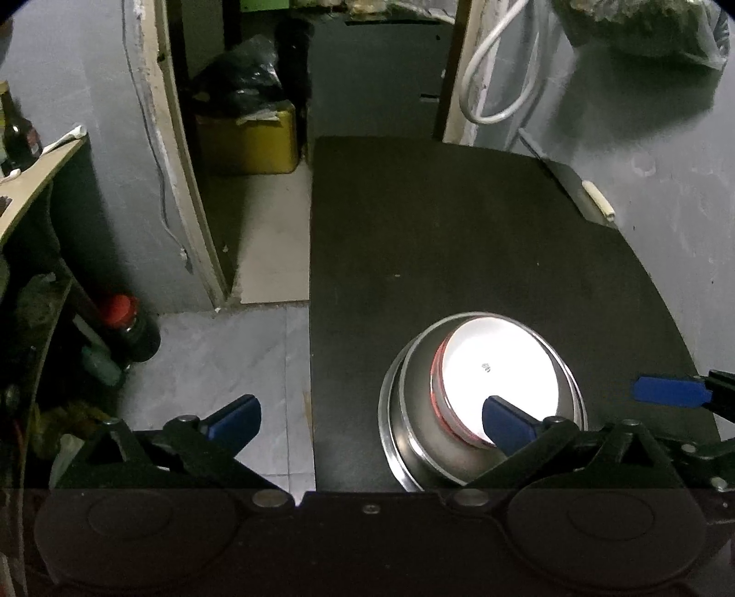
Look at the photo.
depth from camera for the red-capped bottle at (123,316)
~89 cm

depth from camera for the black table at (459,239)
~38 cm

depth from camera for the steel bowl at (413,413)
~20 cm

